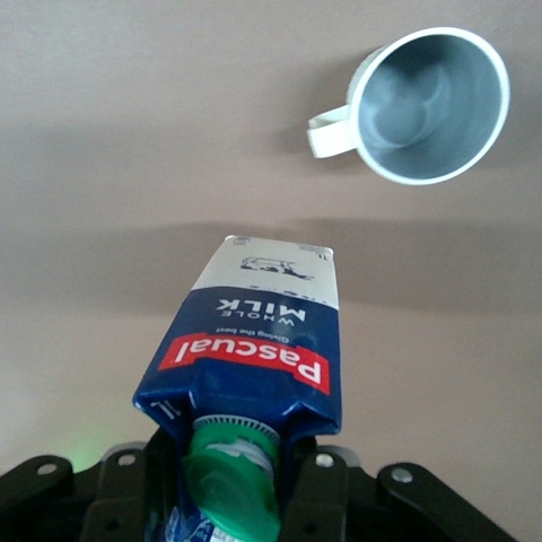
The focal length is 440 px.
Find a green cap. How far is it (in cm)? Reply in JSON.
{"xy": [230, 457], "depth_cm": 11.8}
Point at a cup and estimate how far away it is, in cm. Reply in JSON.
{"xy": [424, 113], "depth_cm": 32.1}
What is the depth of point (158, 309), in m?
0.427
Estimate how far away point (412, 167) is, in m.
0.278
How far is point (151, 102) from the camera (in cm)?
34.3
